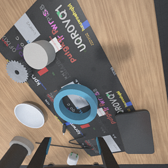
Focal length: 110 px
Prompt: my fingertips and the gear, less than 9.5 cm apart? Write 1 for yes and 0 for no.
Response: 0

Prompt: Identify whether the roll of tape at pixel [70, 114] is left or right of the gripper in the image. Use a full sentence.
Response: The side of the gripper that the roll of tape is on is the left.

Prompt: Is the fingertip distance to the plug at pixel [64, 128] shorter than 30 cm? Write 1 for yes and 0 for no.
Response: 1

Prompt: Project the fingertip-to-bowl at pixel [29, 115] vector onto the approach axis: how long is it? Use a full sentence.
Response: Looking down the gripper's axis, the fingertips are behind the bowl by 18.9 cm.

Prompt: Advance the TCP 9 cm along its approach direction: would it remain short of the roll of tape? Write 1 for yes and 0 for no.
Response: 1

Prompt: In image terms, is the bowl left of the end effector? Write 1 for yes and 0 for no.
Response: 1

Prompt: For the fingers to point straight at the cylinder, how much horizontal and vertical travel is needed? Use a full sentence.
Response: Depth aside, aligning with the cylinder needs a move of 6.1 cm left and 10.1 cm up.

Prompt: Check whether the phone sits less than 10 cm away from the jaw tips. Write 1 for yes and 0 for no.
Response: 0

